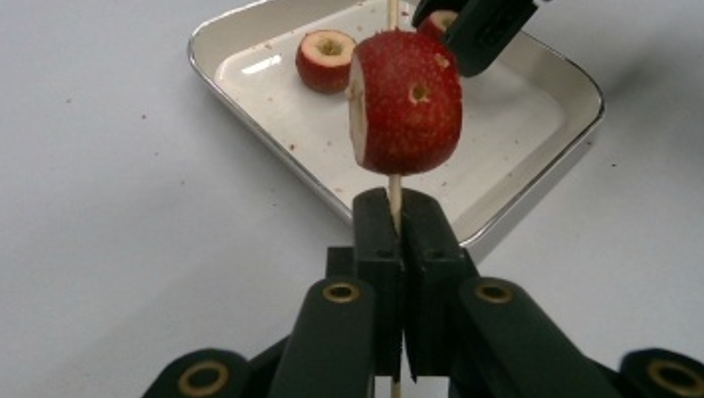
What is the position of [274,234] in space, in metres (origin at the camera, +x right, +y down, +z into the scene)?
(-0.028, 0.013, 0.155)

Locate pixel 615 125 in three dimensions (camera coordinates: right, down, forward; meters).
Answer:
(0.134, -0.037, 0.219)

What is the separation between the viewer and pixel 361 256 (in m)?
0.076

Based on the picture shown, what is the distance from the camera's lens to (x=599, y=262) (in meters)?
0.168

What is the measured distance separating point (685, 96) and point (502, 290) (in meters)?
0.250

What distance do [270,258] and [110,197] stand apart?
64 mm

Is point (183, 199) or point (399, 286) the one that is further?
point (183, 199)

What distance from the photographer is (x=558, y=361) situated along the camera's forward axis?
54 mm

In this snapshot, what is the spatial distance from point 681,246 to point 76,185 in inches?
9.44

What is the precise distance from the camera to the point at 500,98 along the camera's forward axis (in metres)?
0.215

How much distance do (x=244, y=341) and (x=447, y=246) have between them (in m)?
0.082

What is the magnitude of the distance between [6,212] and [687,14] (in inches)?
16.13

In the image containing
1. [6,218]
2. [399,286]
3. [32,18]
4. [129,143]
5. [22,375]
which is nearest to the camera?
[399,286]

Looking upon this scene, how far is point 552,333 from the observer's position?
2.31 inches

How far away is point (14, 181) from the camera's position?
0.153 m

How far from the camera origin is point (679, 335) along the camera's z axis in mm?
154

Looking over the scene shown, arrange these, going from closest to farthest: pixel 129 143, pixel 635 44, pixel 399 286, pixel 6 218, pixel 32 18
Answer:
1. pixel 399 286
2. pixel 6 218
3. pixel 129 143
4. pixel 32 18
5. pixel 635 44

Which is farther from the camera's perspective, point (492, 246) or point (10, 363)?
point (492, 246)

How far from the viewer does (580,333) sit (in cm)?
14.9

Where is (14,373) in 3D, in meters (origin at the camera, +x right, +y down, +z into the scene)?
(-0.094, 0.049, 0.118)

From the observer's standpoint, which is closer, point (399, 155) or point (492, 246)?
point (399, 155)

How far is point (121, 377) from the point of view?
0.398 feet

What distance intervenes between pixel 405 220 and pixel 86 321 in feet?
0.345
